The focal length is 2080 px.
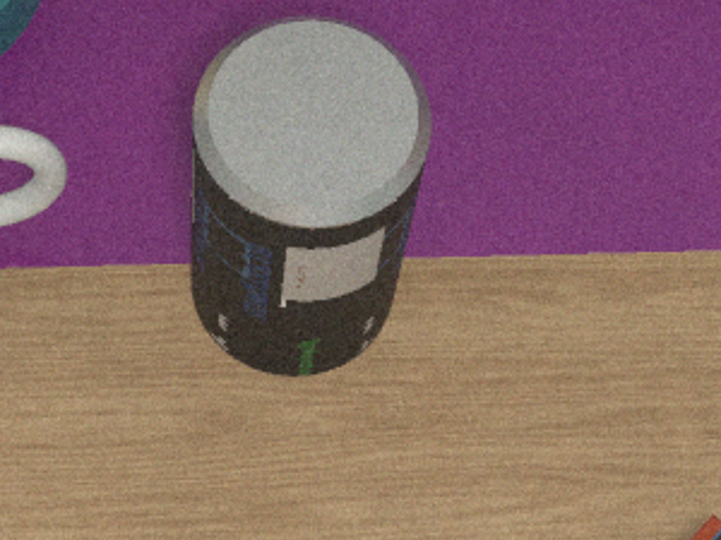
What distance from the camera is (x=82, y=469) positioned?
0.649 meters

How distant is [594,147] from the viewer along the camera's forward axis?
0.709 m

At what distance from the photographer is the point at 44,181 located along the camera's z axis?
2.081ft

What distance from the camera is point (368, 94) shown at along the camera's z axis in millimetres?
571

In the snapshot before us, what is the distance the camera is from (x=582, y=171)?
705mm

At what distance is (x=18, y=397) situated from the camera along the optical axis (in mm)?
657

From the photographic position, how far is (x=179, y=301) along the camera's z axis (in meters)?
0.674
